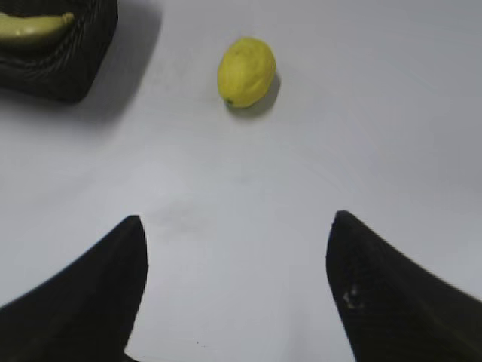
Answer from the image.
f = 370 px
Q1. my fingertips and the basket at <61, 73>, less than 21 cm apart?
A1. no

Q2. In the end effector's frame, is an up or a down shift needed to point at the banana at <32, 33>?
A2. up

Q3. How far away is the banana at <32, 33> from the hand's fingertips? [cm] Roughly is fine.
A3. 42

